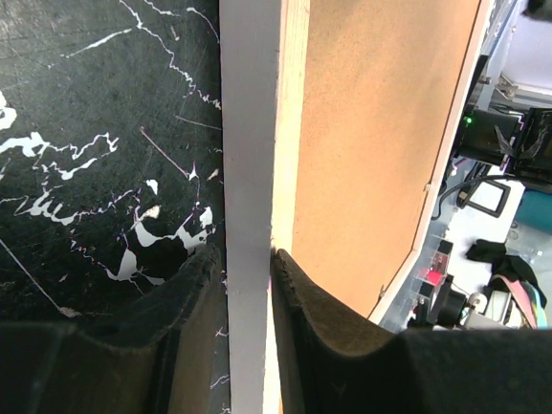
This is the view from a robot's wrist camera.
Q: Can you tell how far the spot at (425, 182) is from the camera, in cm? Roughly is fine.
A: 41 cm
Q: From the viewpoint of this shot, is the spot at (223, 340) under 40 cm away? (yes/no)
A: Yes
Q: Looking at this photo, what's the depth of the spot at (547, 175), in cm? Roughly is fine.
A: 48 cm
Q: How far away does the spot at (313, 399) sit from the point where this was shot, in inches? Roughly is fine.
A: 2 in
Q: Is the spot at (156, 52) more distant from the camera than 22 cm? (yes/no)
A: No
